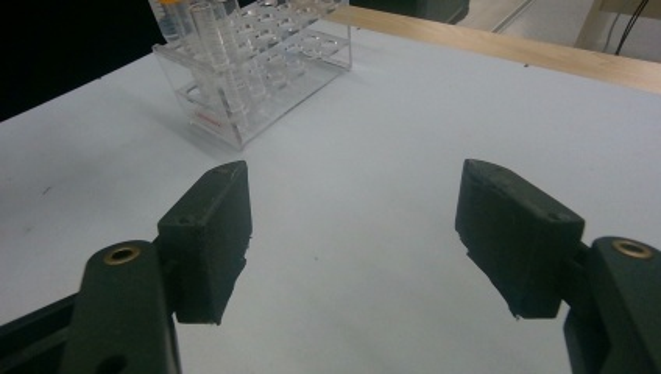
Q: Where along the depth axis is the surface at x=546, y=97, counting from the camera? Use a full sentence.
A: The photo places the surface at x=546, y=97 at a depth of 0.292 m.
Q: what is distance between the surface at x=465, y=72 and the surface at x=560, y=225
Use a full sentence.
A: The straight-line distance between the surface at x=465, y=72 and the surface at x=560, y=225 is 0.299 m.
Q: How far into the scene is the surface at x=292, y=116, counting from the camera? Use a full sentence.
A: The distance from the camera to the surface at x=292, y=116 is 0.309 m.
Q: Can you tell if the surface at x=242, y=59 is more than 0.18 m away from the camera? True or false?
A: true
